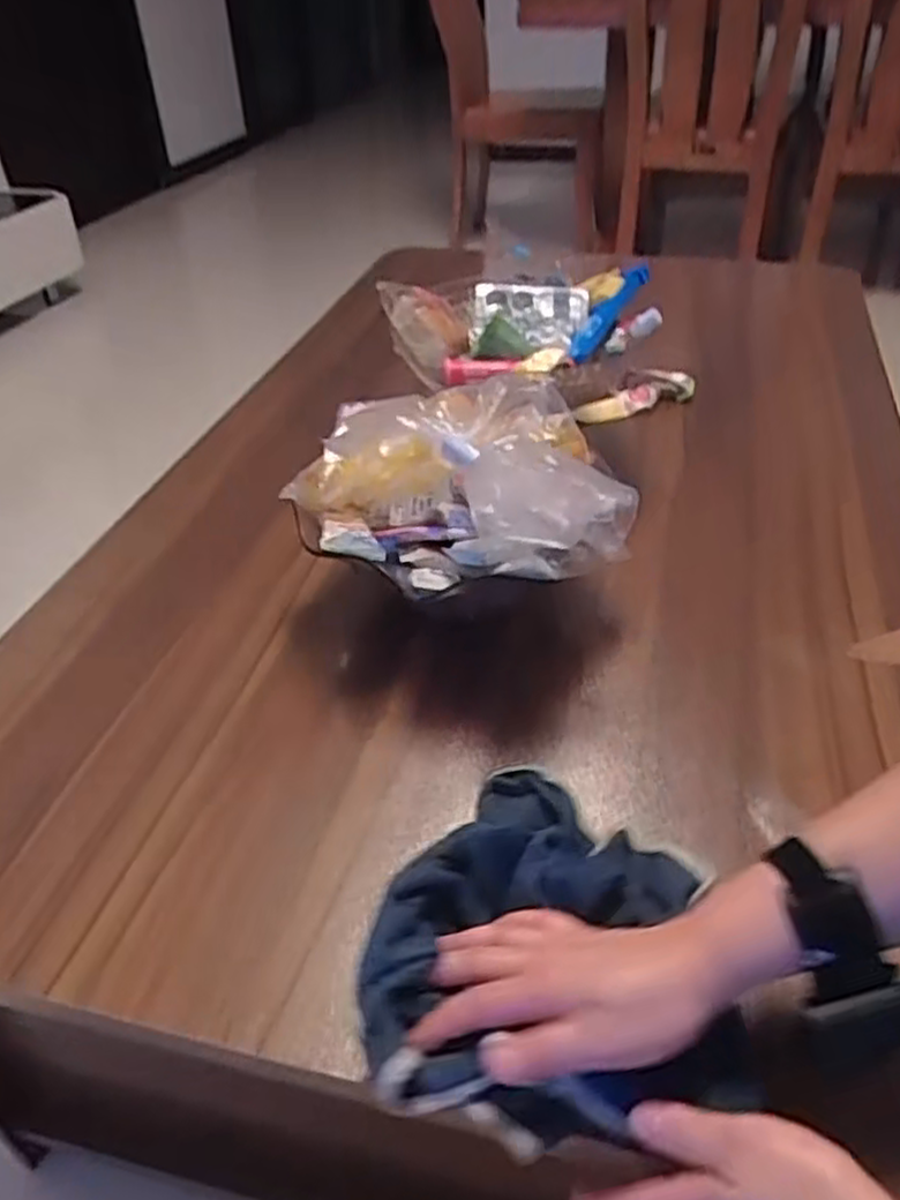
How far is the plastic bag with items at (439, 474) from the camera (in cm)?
67.2
